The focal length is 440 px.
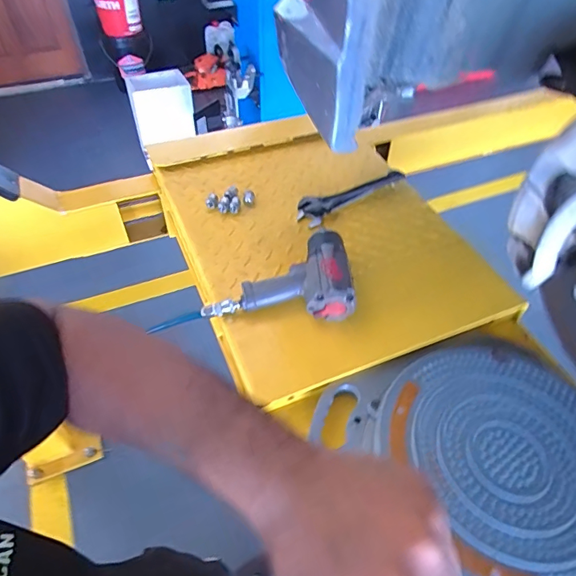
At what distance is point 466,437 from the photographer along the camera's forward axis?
0.592m

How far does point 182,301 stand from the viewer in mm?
776

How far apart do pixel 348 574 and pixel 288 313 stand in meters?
0.511

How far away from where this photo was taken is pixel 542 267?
0.380 meters

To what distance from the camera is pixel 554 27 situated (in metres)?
0.563

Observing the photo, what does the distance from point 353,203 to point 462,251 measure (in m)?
0.233

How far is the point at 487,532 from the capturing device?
516 mm

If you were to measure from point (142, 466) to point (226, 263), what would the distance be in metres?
1.035

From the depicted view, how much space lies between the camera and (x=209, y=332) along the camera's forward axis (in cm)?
71.9

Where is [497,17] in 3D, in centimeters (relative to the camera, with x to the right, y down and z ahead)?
(25.9, -33.5, 54.9)

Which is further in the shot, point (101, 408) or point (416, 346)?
point (416, 346)

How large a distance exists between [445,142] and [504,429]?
37.36 inches

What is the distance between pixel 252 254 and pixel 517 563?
1.906ft

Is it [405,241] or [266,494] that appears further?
[405,241]

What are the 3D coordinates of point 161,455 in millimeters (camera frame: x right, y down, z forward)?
(-83, 109, 290)

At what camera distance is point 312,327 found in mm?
703

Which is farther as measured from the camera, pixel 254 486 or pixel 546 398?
pixel 546 398

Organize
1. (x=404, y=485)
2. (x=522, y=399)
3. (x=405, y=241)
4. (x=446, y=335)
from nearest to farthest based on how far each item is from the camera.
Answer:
(x=404, y=485), (x=522, y=399), (x=446, y=335), (x=405, y=241)

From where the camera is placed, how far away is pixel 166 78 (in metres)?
2.504

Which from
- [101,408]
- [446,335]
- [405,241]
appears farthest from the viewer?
[405,241]

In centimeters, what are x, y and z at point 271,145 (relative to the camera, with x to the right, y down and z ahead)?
(-3.9, -34.0, 105.5)

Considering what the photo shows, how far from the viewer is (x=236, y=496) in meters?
0.256

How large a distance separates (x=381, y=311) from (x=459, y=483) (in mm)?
278
